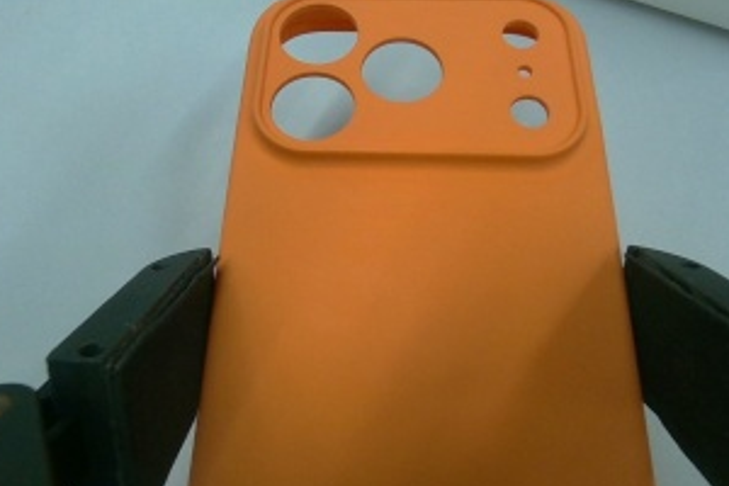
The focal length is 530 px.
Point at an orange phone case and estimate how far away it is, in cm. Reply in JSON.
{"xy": [421, 399], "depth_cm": 8.0}
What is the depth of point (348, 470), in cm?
7.6
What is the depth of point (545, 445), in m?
0.08
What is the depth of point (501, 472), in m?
0.08
